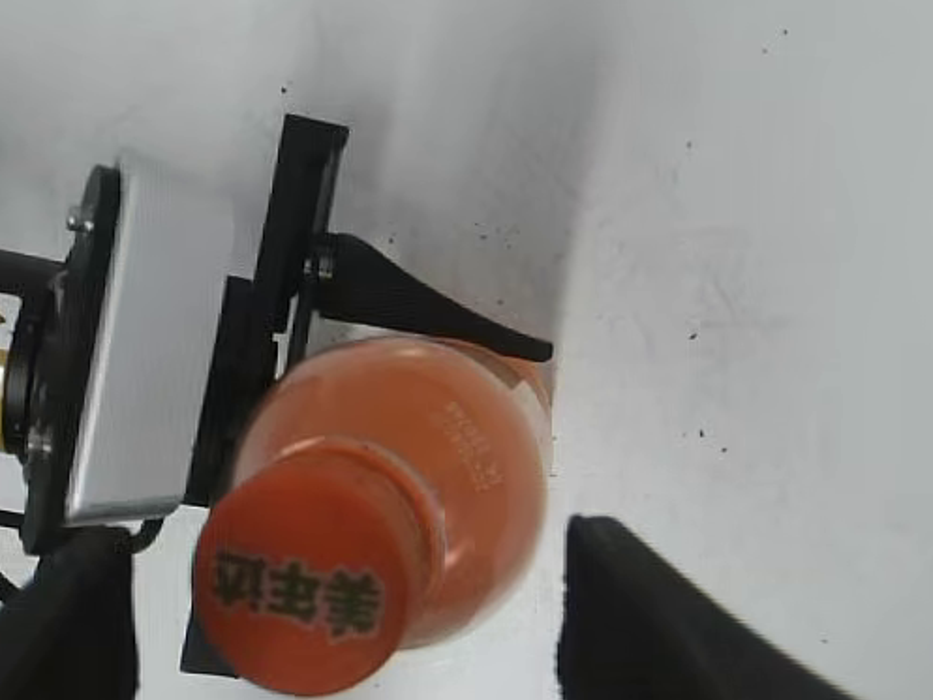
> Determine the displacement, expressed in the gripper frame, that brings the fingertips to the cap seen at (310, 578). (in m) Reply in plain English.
0.005 m left, 0.008 m up and 0.008 m back.
